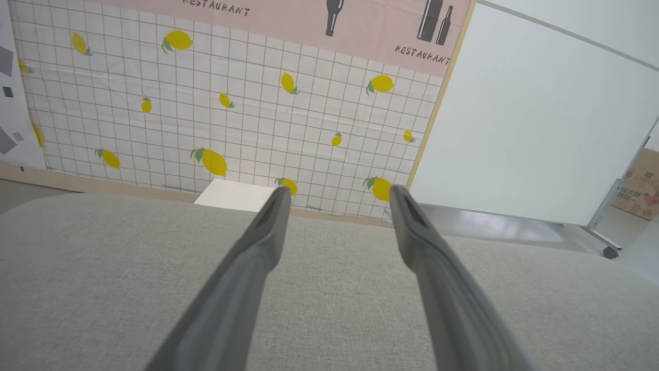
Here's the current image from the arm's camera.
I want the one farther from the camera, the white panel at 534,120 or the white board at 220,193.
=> The white panel
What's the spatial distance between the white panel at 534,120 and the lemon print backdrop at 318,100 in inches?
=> 35.7 inches
